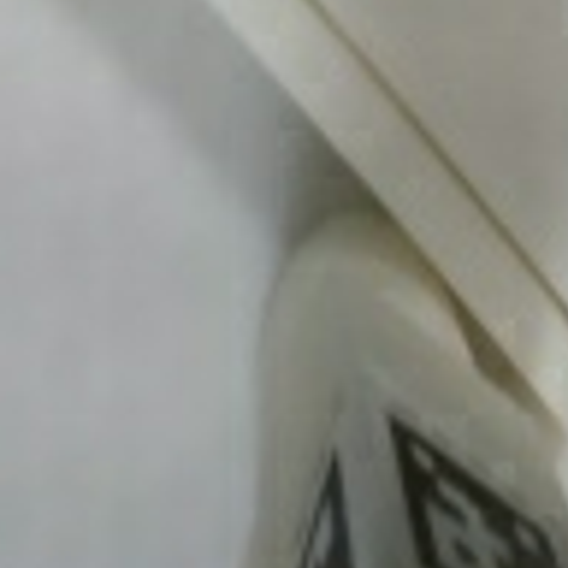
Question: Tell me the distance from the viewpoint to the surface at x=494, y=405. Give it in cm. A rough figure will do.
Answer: About 12cm from the camera.

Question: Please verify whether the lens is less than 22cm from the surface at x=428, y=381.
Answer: Yes

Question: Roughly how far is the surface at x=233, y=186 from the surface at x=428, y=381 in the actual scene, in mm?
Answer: Somewhere around 57mm.

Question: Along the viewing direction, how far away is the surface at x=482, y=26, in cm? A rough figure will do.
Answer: Roughly 12cm from the viewpoint.

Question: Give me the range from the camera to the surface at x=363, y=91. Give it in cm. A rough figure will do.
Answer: It's roughly 12cm from the lens.

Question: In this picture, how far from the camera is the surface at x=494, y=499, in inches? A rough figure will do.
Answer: Roughly 4in from the viewpoint.

